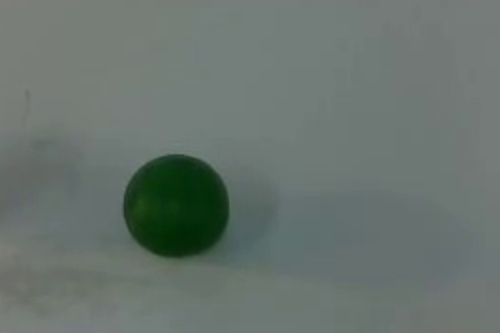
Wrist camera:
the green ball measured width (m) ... 0.043
